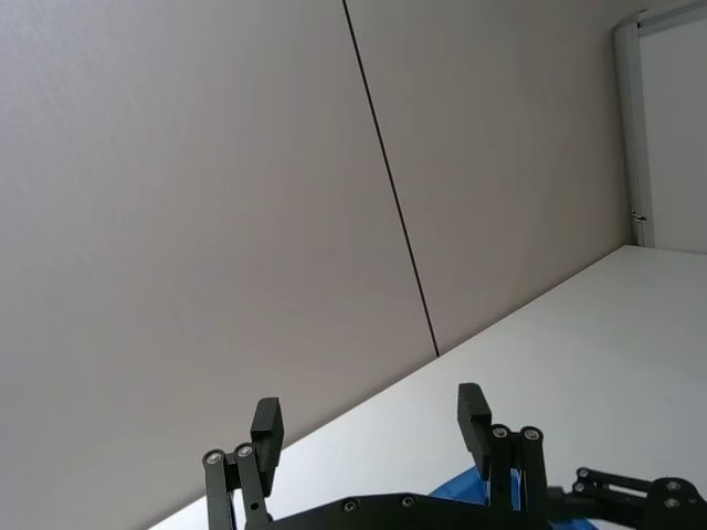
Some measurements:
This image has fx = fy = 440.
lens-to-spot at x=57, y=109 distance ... 37.2 cm
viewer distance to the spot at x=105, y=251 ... 40.5 cm
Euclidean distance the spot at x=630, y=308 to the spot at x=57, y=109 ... 68.3 cm
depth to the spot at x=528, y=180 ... 63.2 cm
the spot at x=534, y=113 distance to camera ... 61.3 cm
